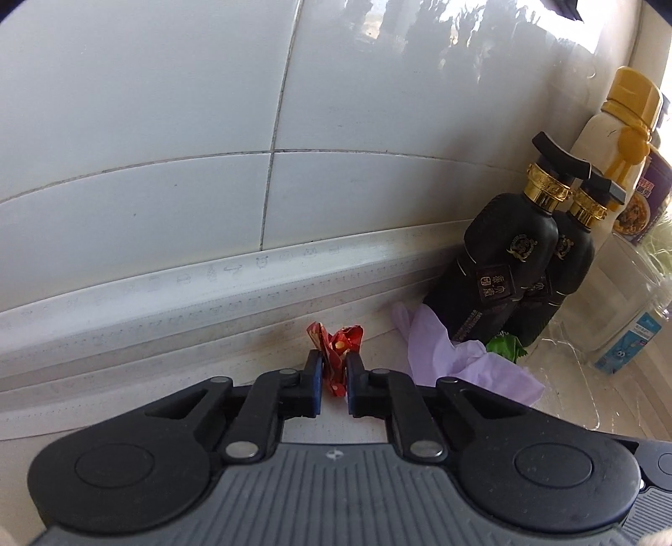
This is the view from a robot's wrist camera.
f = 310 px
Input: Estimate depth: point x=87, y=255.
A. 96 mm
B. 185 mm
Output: A
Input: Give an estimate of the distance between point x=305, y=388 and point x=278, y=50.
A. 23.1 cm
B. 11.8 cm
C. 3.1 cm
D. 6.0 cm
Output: B
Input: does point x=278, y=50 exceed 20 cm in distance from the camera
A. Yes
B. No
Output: B
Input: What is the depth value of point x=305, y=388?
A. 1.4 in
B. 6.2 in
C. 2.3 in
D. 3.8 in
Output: D
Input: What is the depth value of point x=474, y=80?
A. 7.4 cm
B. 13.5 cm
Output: B
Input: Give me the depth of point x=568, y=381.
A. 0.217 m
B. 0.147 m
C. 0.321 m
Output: A
